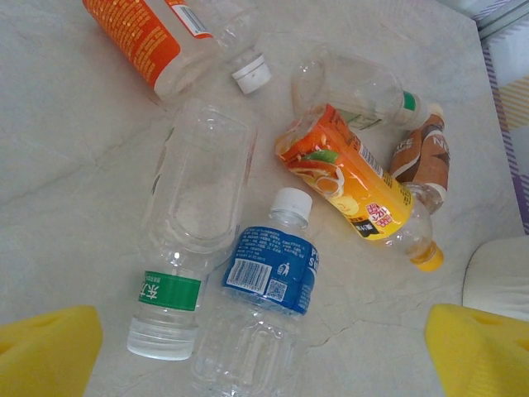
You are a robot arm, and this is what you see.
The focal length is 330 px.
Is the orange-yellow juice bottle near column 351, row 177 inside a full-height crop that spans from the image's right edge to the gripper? yes
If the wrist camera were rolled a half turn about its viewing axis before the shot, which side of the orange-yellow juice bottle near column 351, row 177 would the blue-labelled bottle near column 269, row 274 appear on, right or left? right
